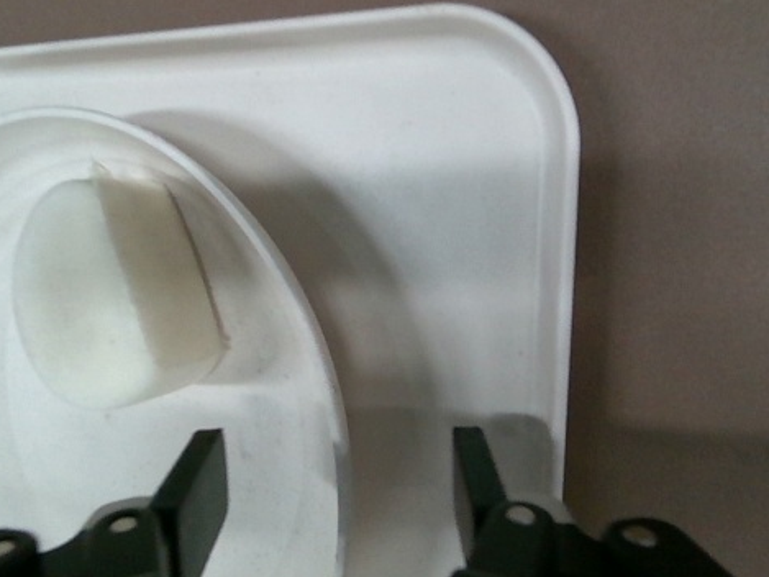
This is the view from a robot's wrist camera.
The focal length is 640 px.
The direct distance between the tray near (x=459, y=141) and the bun near (x=120, y=295) works out to 10 cm.
The real-world width of the bun is close to 5 cm.
The tray is at a depth of 16 cm.
